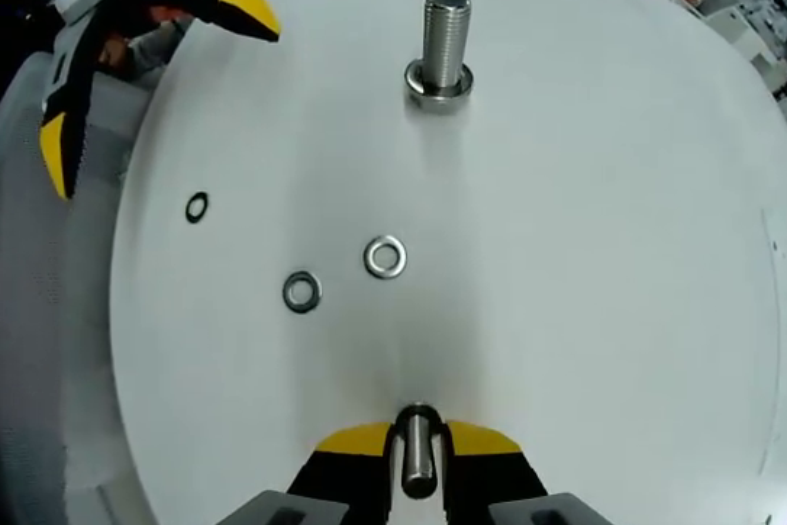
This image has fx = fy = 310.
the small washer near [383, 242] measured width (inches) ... 0.7
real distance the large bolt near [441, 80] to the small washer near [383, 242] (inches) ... 3.4
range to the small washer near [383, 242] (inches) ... 5.4
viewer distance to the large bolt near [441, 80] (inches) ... 4.9
